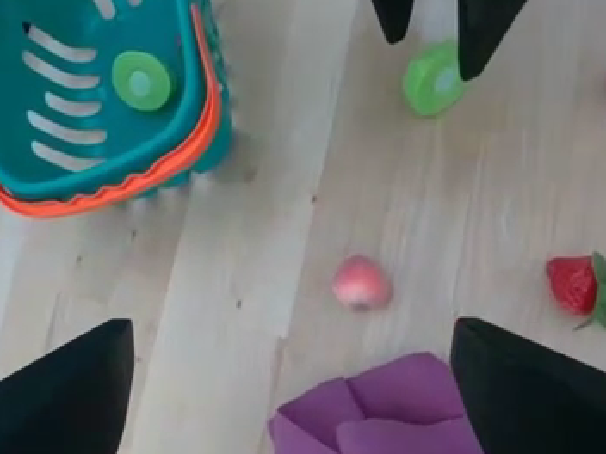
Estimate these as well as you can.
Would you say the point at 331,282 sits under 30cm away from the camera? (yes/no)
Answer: no
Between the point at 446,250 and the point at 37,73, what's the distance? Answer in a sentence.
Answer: Going straight from the point at 446,250 to the point at 37,73 covers 32.2cm.
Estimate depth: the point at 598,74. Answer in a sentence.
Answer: The estimated depth of the point at 598,74 from the camera is 34.1cm.
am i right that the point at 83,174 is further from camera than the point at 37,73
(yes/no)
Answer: no
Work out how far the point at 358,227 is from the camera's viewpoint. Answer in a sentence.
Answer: The distance between the lens and the point at 358,227 is 35.8cm.
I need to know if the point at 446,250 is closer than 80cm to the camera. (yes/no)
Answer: yes
